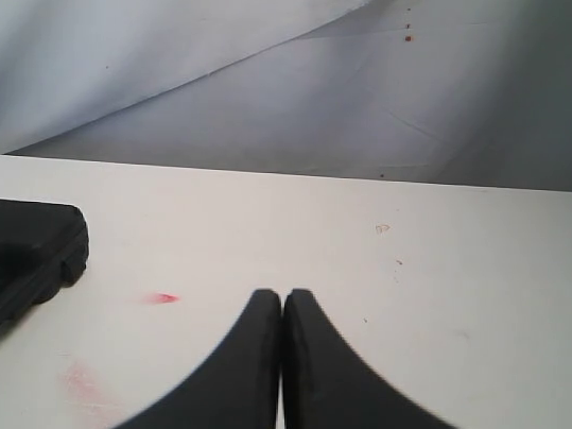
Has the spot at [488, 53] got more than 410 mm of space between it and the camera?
Yes.

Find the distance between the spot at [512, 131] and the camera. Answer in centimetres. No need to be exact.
Roughly 97 cm from the viewpoint.

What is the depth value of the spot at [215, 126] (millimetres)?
I'd say 986 mm.

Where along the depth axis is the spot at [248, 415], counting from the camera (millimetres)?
66 mm from the camera.

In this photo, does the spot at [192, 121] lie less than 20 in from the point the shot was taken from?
No.

